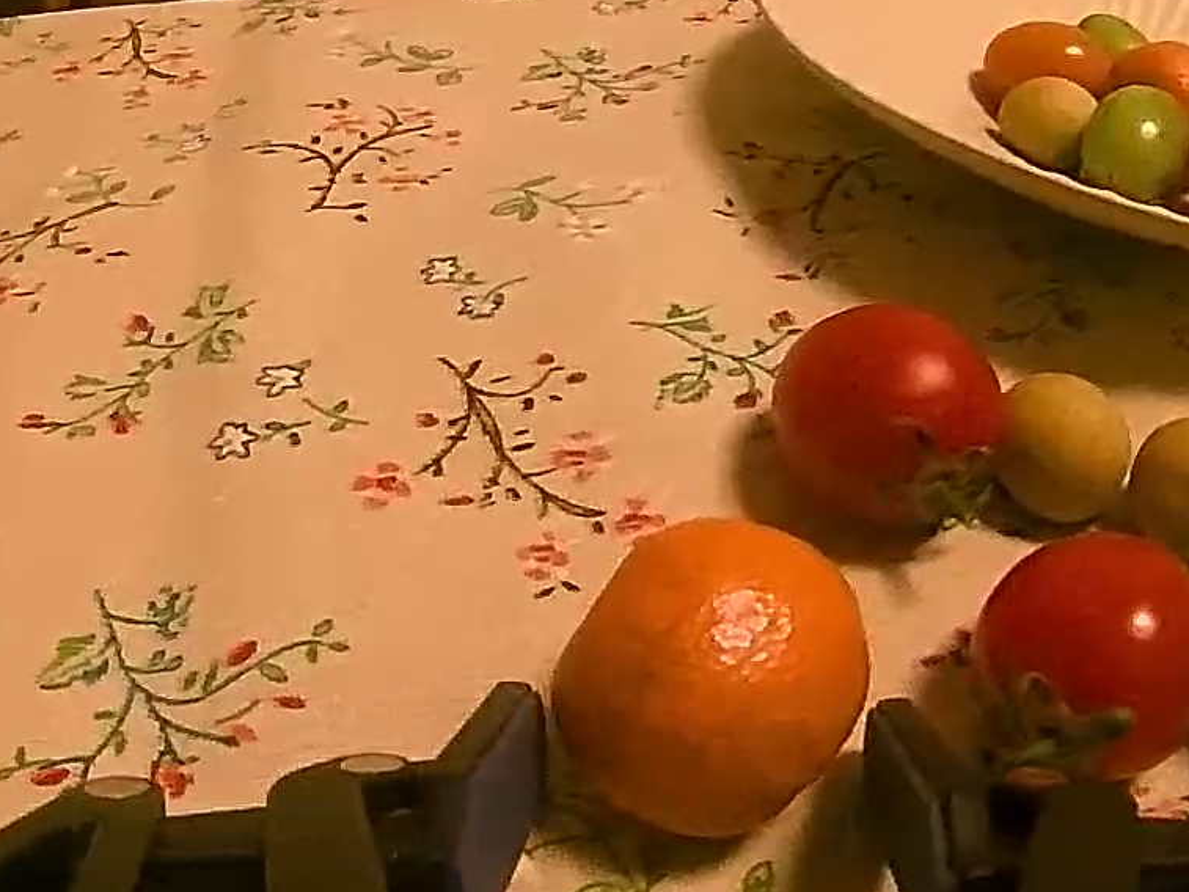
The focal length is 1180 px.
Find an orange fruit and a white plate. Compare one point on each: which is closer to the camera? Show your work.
Orange fruit: at (707, 690), depth ≈ 13.4 cm
White plate: at (891, 2), depth ≈ 32.1 cm
Comparison: 13.4 < 32.1
Closer: orange fruit
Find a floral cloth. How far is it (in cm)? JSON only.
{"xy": [192, 399], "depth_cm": 21.1}
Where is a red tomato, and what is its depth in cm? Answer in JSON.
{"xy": [1100, 619], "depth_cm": 15.5}
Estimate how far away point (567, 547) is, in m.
0.195
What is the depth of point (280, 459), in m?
0.202
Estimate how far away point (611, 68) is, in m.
0.327
